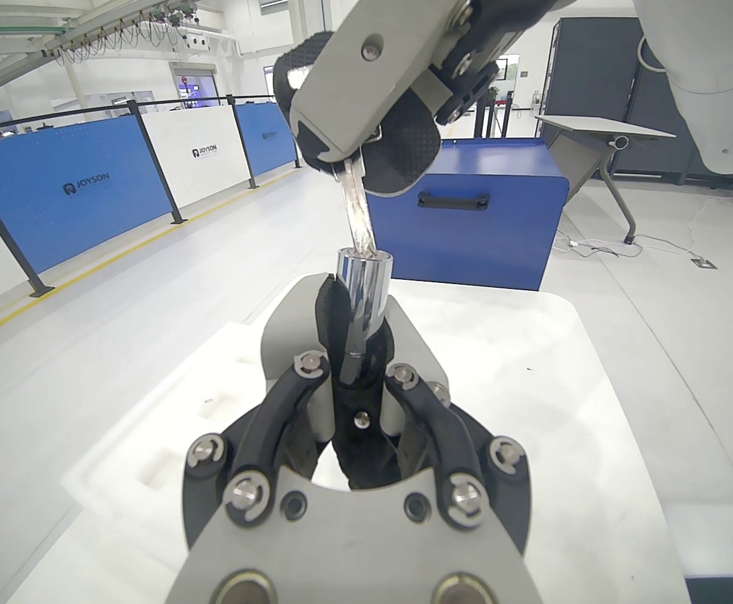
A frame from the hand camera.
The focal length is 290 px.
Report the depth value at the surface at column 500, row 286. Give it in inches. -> I'd estimate 26.2 inches.
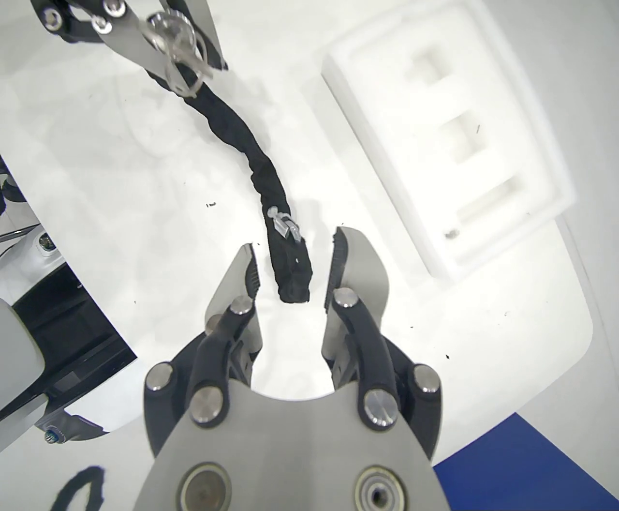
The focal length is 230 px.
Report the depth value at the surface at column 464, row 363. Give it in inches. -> I'd estimate 12.9 inches.
